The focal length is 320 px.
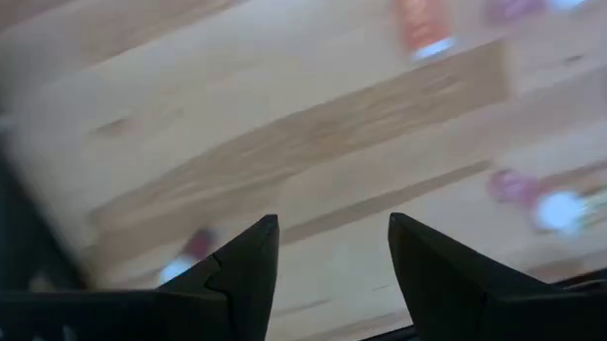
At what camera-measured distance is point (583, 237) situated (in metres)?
0.284

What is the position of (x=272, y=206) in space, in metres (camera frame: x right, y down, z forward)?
(-0.027, 0.031, 0.276)

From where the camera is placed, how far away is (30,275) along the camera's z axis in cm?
29.0

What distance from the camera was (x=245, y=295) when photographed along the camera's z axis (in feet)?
0.220

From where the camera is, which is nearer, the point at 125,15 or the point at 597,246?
the point at 125,15

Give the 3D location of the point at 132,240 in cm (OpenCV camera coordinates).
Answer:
(-15.4, 6.3, 28.5)

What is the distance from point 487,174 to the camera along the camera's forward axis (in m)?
0.268

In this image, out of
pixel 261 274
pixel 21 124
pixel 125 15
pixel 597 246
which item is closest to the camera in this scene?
pixel 261 274

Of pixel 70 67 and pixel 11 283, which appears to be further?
pixel 11 283

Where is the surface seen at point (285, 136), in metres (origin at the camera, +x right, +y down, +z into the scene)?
(-0.014, -0.028, 0.260)

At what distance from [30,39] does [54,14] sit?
2.8cm

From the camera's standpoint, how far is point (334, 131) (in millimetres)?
258

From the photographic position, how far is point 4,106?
0.829 feet

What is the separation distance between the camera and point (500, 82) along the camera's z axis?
0.247m

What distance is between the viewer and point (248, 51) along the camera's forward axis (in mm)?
242

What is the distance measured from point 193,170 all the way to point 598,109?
1.093 ft

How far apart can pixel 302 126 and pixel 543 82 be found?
0.192 m

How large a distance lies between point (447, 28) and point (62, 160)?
12.81 inches

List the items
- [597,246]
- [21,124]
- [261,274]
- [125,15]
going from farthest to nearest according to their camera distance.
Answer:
[597,246] > [21,124] > [125,15] > [261,274]

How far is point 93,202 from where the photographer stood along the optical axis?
10.83 inches

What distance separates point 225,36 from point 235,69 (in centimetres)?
2.4

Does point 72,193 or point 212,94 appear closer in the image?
point 212,94

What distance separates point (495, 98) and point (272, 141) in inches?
7.13
